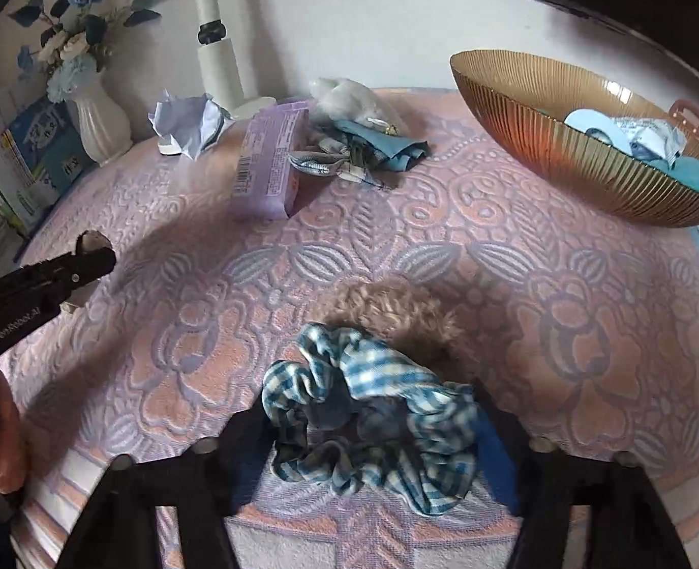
Give the depth of the spot at pixel (268, 298) relative to the camera. Tell me briefly. Roughly 16.8 cm from the viewpoint.
What's the distance to the spot at pixel (120, 193) from the camera position? Tell me briefly. It's 29.2 cm away.
dist the spot at pixel (322, 449) to the spot at pixel (120, 193)? Tell me briefly. I'd say 36.9 cm.
Compute the norm of the vector from the spot at pixel (268, 298) to the spot at pixel (359, 117). Tell me briefly. approx 15.4 cm
